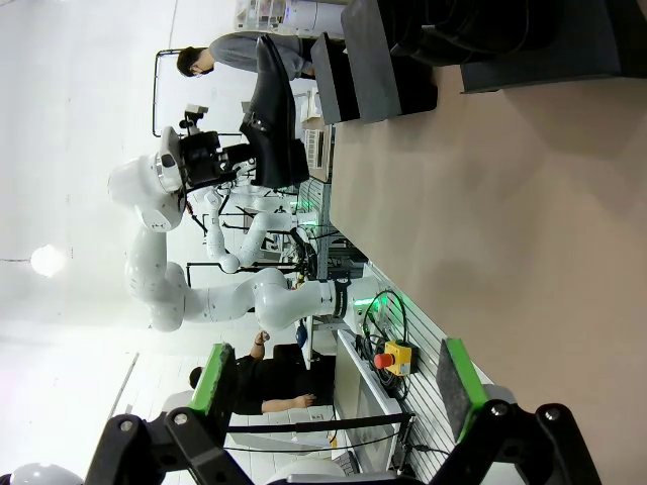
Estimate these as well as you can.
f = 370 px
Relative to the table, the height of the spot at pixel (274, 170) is 24.7 cm.
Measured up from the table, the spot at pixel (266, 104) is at 26.6 cm.
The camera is 29.1 cm above the table.
